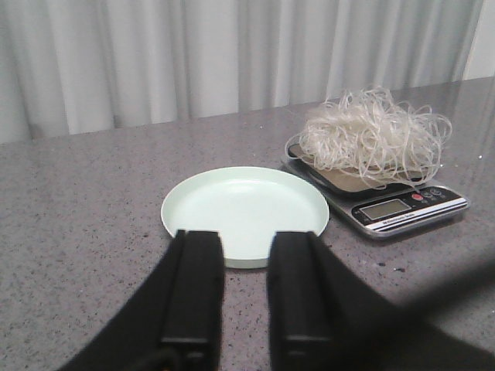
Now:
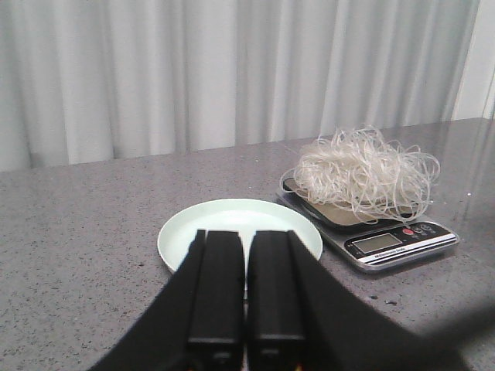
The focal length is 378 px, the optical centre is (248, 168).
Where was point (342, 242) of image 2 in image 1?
[349, 209]
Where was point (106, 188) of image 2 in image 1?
[108, 158]
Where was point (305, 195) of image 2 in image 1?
[311, 162]
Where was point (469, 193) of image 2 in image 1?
[480, 156]
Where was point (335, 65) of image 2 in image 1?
[342, 23]
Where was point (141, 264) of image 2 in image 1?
[146, 235]
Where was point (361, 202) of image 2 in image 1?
[369, 167]
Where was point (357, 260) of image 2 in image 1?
[365, 226]
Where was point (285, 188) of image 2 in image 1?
[290, 154]
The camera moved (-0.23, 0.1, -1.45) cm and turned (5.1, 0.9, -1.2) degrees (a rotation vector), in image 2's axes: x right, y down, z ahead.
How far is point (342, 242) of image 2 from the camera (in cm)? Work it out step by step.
Match in image 1: (349, 209)
Lens distortion: small
Corrected for the turn = (349, 209) rotated by (-5.1, -0.9, 1.2) degrees = (343, 245)
Disparity in y = 245 − 242 = 3 px, too small to triangulate
Estimated depth ≈ 42.5 cm
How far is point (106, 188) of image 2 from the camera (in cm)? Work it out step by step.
Match in image 1: (108, 158)
Lens distortion: small
Corrected for the turn = (108, 158) rotated by (-5.1, -0.9, 1.2) degrees = (101, 189)
Disparity in x = 101 − 106 = -5 px, too small to triangulate
Estimated depth ≈ 58.9 cm
